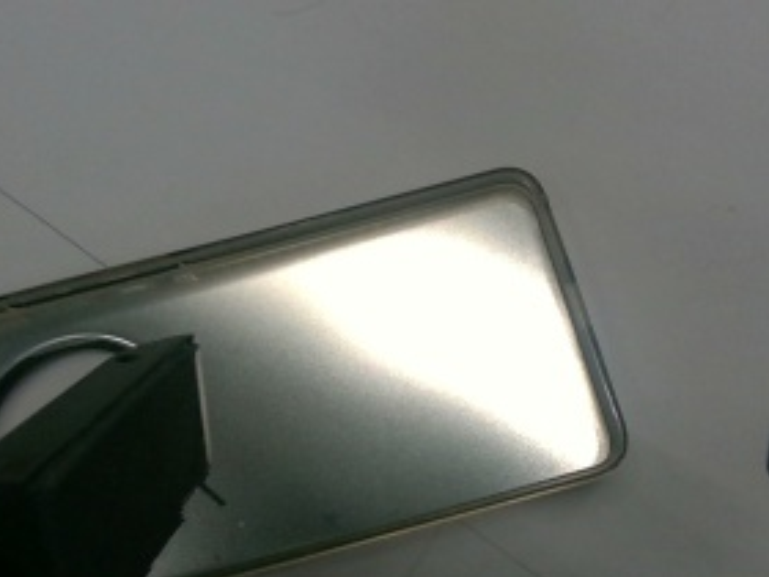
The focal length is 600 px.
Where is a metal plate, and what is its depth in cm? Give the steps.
Location: (407, 391)
Opposite edges: (206, 247), (285, 559)
Apparent span = sqrt((285 - 206)^2 + (559 - 247)^2) = 322 px
Real span: about 8.2 cm
Distance = focal length * real span / apparent span = 600 * 8.2 / 322 = 15.3 cm
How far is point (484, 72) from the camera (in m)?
0.170
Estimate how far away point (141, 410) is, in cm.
7.5
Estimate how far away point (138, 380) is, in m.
0.078
